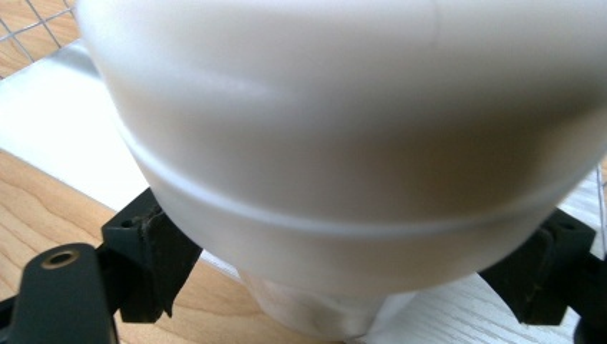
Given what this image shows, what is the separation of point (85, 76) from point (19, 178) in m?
0.088

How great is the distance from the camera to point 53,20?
13.13 inches

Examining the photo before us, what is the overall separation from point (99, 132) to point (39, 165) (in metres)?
0.036

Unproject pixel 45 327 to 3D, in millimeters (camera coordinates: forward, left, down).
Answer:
(48, 40, 24)

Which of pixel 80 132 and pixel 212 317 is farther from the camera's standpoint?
pixel 80 132

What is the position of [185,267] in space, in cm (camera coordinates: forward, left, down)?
(8.5, 3.2, 2.6)

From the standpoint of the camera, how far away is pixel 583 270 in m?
0.067

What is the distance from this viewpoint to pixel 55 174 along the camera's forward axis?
176 mm

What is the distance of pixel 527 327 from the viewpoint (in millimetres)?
116

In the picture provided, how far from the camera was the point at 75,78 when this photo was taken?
0.236 meters

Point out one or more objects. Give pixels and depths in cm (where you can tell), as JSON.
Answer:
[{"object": "white rounded cup", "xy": [344, 129]}, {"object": "white shelf floor", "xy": [43, 122], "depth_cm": 20.5}, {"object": "wooden desk", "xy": [43, 208], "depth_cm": 17.9}]

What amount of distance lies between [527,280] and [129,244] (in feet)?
0.304

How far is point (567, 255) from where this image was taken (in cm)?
6.8

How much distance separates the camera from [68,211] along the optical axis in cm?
17.8

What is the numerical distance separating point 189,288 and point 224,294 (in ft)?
0.057

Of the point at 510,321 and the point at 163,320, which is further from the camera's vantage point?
the point at 163,320

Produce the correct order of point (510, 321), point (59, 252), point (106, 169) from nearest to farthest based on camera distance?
point (59, 252) → point (510, 321) → point (106, 169)

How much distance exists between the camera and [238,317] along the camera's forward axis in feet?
0.452
